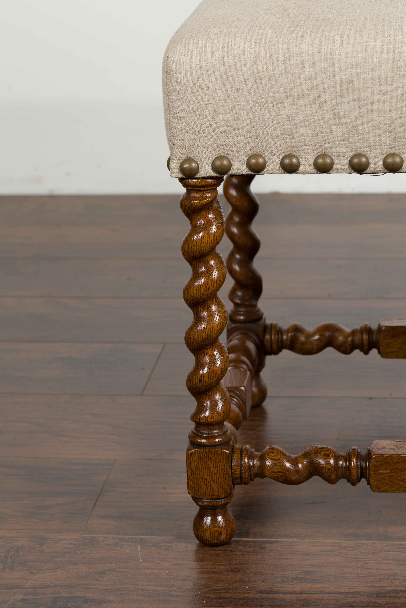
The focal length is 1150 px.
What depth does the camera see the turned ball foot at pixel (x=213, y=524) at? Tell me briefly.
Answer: Maybe 111.7 cm.
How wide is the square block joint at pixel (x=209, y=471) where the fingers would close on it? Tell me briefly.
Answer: Probably around 4.3 cm.
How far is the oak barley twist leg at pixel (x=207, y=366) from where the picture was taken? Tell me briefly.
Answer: 107.6 cm.
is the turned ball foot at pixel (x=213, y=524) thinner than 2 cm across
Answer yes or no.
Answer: No
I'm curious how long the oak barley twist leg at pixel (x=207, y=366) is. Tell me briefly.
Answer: 34.4 cm end to end.
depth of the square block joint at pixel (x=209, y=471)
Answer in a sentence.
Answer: The camera is 110.3 cm from the square block joint at pixel (x=209, y=471).
